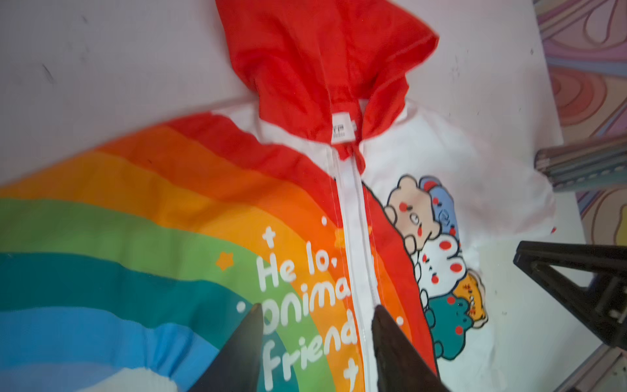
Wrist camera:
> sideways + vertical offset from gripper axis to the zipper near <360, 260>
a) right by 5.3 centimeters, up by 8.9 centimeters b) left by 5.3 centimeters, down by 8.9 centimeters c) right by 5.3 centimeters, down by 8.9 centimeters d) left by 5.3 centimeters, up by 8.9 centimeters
c)
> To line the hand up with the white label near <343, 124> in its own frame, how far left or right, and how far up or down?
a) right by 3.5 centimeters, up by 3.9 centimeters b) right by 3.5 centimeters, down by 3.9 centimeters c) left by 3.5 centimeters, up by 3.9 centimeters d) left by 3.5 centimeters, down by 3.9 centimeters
a)
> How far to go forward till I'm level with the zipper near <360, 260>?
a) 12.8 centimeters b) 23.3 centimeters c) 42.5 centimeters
a)
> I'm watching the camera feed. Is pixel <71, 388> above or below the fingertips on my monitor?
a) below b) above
a)
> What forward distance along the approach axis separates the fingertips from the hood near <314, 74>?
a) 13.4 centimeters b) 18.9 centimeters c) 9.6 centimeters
b)
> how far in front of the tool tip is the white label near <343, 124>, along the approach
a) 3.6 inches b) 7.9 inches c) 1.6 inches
b)
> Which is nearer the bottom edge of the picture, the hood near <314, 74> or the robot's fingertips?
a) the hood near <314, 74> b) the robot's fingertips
b)
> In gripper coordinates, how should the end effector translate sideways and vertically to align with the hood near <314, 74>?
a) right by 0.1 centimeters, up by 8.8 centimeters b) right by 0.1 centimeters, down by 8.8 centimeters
a)
